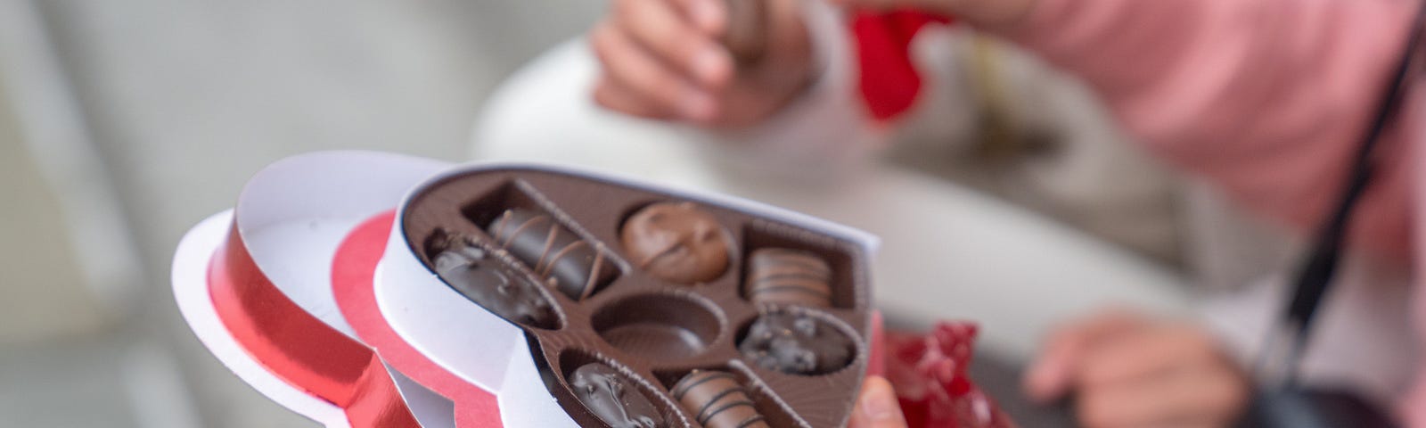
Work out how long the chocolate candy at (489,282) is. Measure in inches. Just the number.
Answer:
1.5
